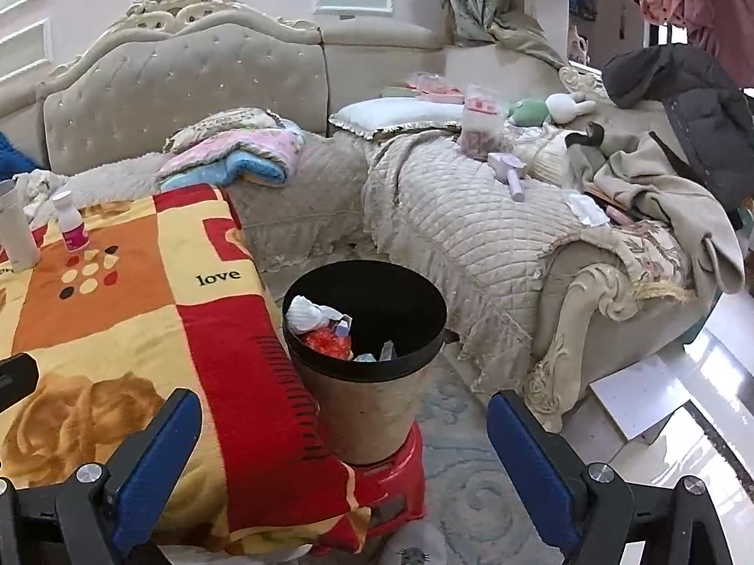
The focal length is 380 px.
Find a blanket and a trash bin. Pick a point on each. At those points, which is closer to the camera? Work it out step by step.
Blanket: pixel (104, 346), depth ≈ 36.7 cm
Trash bin: pixel (366, 395), depth ≈ 40.5 cm
Compare the depths: 36.7 < 40.5
Closer: blanket
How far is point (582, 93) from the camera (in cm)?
108.8
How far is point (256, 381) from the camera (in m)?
0.33
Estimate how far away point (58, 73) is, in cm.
129.7
